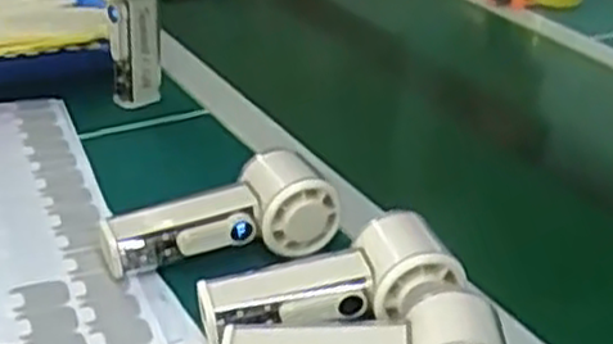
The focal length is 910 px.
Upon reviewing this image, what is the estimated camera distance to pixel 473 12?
114.0 centimetres

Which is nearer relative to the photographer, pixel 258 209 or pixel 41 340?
pixel 41 340

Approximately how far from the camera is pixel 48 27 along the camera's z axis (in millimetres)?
795

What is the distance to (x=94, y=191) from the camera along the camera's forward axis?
66.7 centimetres

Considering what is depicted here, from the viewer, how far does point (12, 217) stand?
63.4 centimetres

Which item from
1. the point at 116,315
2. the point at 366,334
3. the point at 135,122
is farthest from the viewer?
the point at 135,122

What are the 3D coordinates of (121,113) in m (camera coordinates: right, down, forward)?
(-0.160, -0.051, 0.790)

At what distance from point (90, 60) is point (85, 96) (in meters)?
0.037

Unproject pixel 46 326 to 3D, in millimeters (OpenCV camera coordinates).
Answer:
(-152, 91, 538)

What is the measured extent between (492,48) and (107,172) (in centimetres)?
58.7

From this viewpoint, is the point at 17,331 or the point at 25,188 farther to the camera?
the point at 25,188

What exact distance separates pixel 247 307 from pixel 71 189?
0.211 m

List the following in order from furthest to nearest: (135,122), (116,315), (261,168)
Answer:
(135,122)
(261,168)
(116,315)

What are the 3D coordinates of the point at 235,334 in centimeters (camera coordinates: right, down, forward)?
(-3.9, 9.0, 50.2)

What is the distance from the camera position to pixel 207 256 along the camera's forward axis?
596 mm

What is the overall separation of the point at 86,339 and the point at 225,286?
0.281ft

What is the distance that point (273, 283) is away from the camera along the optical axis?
53.4 cm

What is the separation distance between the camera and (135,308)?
560mm

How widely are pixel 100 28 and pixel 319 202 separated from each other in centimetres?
33.1

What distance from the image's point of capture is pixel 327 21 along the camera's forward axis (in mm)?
1048

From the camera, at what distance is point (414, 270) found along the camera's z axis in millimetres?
525

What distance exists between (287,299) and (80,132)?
297mm

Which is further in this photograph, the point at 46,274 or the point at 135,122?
the point at 135,122
